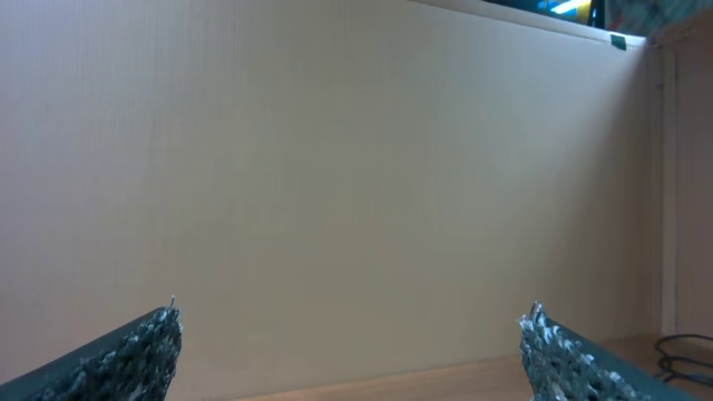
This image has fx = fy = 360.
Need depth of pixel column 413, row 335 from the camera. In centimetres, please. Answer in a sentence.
The distance from the camera to pixel column 413, row 335 is 70.4 cm.

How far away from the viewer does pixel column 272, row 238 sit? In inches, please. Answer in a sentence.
In camera coordinates, pixel column 272, row 238 has a depth of 24.6 in.

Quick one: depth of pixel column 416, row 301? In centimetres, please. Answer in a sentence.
Along the camera's viewing axis, pixel column 416, row 301 is 70.4 cm out.

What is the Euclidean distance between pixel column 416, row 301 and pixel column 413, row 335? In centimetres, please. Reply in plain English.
Straight-line distance, pixel column 416, row 301 to pixel column 413, row 335: 6.8 cm.

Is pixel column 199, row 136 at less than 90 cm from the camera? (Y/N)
Y

